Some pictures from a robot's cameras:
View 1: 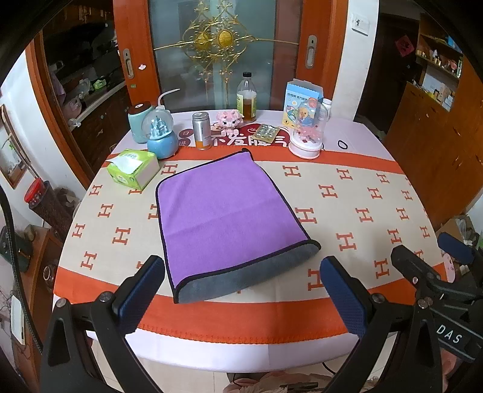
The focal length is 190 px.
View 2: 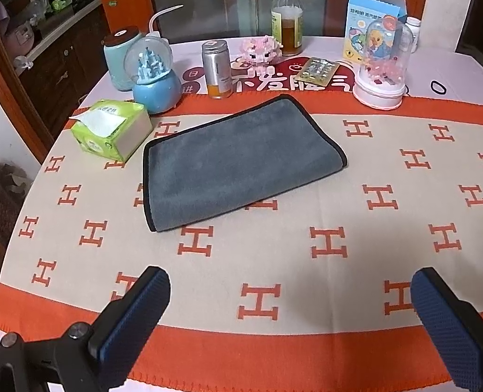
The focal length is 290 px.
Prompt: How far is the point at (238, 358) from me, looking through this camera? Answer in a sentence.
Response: From the viewpoint of this photo, the point at (238, 358) is 0.285 meters away.

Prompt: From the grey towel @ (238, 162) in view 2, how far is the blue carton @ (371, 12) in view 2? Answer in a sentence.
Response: The 3D distance between the grey towel @ (238, 162) in view 2 and the blue carton @ (371, 12) in view 2 comes to 0.442 meters.

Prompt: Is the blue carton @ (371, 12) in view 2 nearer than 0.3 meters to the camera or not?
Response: No.

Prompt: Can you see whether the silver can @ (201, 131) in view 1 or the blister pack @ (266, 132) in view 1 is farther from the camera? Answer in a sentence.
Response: Measured from the camera, the farther of the silver can @ (201, 131) in view 1 and the blister pack @ (266, 132) in view 1 is the blister pack.

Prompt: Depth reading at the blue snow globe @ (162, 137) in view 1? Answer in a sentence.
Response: The estimated depth of the blue snow globe @ (162, 137) in view 1 from the camera is 0.483 meters.

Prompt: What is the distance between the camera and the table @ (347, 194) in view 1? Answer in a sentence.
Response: The table @ (347, 194) in view 1 is at a depth of 0.451 meters.

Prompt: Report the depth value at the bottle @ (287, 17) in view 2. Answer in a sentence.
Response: Along the camera's viewing axis, the bottle @ (287, 17) in view 2 is 0.555 meters out.

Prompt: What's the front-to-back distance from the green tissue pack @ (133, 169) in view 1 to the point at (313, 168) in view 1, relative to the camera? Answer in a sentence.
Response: The depth of the point at (313, 168) in view 1 exceeds that of the green tissue pack @ (133, 169) in view 1 by 0.095 meters.

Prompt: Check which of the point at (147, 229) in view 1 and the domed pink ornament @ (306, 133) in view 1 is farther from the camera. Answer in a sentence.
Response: Given the point at (147, 229) in view 1 and the domed pink ornament @ (306, 133) in view 1, the farther one from the lens is the domed pink ornament @ (306, 133) in view 1.

